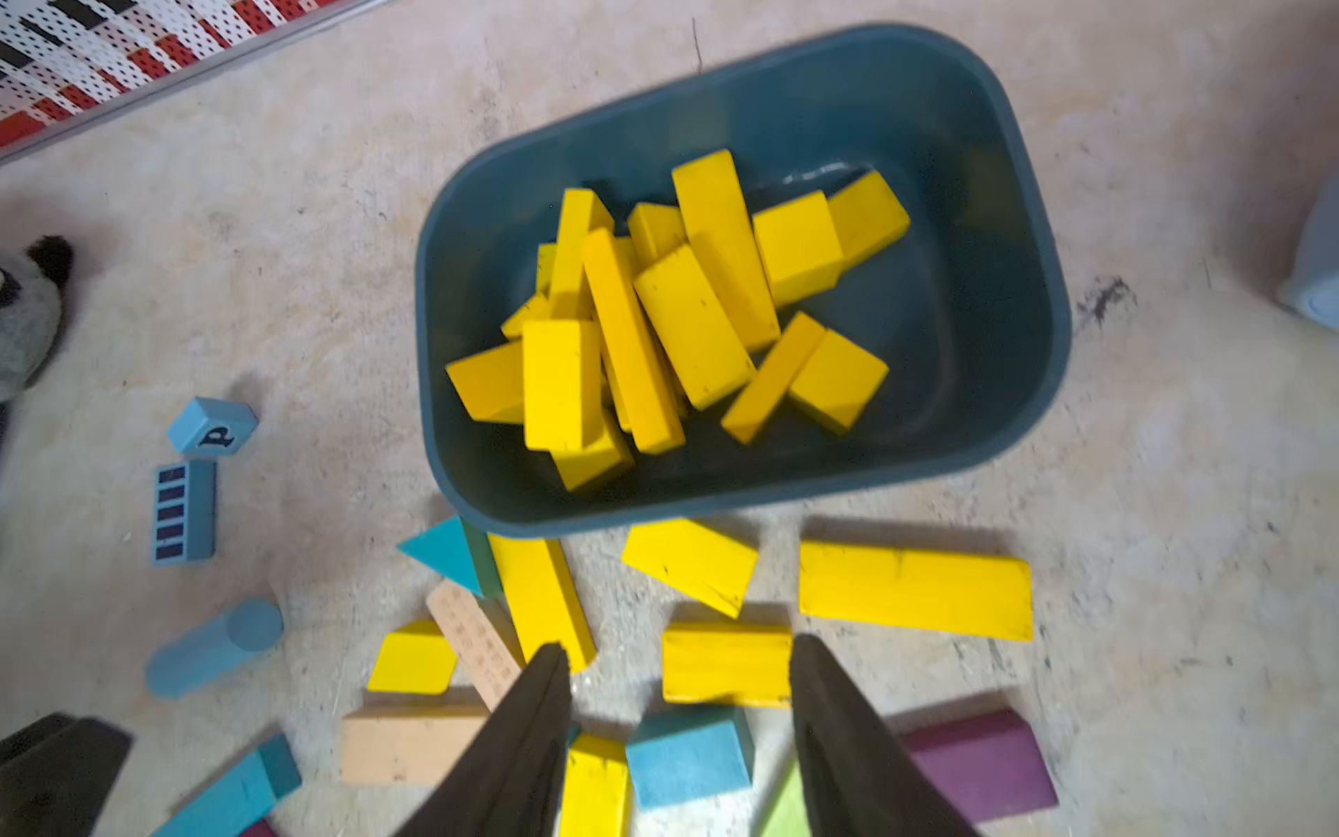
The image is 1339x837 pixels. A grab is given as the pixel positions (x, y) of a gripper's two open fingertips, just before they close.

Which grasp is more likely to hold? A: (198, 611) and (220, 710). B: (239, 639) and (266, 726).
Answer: A

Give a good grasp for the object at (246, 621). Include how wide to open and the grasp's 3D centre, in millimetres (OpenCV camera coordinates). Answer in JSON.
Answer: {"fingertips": [[222, 603], [243, 690]], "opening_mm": 49, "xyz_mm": [-258, 128, 274]}

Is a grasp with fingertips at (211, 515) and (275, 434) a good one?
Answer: No

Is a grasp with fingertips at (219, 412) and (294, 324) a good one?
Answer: No

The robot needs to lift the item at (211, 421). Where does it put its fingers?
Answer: [[195, 465], [265, 395]]

